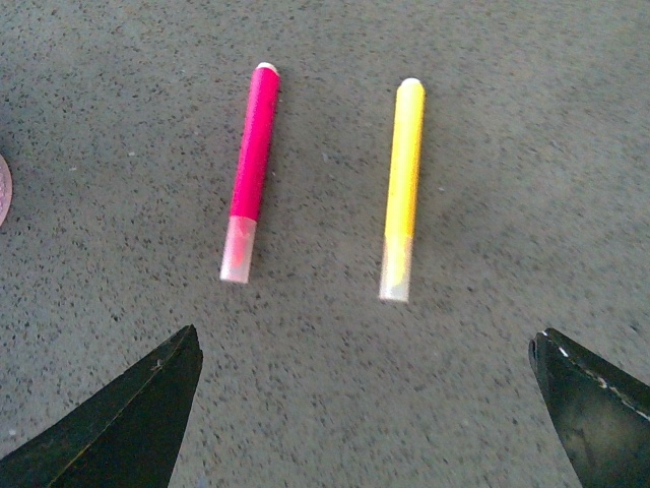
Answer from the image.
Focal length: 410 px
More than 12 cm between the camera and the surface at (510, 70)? yes
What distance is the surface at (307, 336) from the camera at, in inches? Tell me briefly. The surface at (307, 336) sits 8.6 in from the camera.
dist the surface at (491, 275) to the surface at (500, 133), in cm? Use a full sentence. A straight line from the surface at (491, 275) to the surface at (500, 133) would be 8.6 cm long.
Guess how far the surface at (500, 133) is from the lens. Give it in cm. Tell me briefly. The depth of the surface at (500, 133) is 24.0 cm.
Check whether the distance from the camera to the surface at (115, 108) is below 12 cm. no
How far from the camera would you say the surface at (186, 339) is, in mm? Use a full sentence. Measured from the camera, the surface at (186, 339) is 93 mm away.
